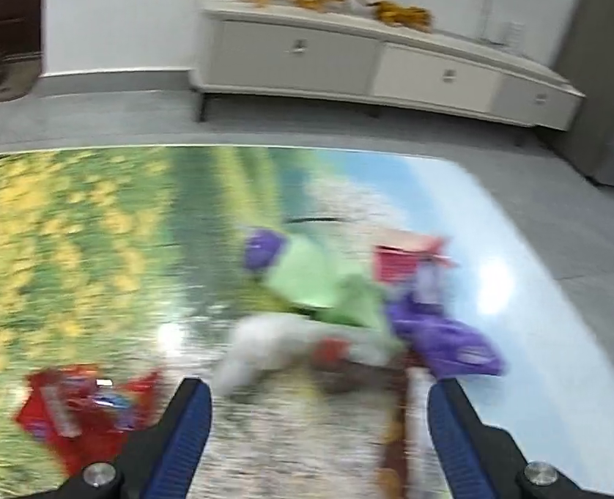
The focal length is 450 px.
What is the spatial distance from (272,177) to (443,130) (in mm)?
1683

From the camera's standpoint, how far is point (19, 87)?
1.529 metres

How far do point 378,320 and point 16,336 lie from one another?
0.237m

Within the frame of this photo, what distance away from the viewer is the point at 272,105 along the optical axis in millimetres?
1715

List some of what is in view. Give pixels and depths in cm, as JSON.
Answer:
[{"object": "red wrapper", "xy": [75, 409], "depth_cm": 17.7}]

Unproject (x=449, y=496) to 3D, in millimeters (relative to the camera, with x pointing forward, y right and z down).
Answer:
(224, 83, 143)

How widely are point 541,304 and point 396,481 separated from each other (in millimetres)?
244

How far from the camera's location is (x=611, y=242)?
154.3cm

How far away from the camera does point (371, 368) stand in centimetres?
25.5

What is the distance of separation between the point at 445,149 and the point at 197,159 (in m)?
1.521

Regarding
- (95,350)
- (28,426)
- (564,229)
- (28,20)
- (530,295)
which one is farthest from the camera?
(28,20)

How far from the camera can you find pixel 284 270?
0.293 m

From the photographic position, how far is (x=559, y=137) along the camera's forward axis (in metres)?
2.100

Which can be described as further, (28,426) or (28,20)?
(28,20)

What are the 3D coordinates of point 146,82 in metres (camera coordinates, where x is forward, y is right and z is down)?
(1.626, -0.640, -0.667)

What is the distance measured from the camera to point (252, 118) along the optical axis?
159.0 cm

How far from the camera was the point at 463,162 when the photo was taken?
5.602 ft

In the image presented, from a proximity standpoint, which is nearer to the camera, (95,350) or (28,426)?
(28,426)
